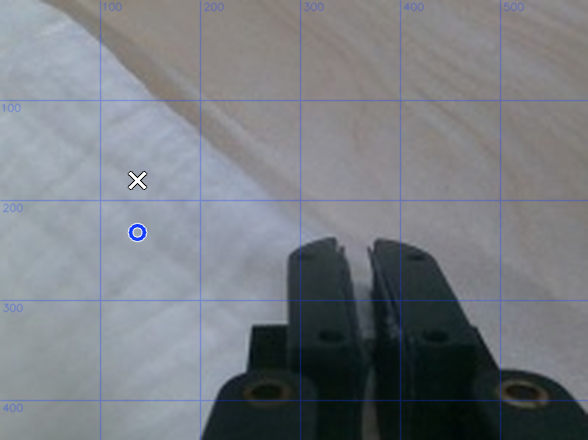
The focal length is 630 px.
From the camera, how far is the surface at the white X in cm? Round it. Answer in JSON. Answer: {"answer_cm": 14}
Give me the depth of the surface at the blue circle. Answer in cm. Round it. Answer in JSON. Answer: {"answer_cm": 13}
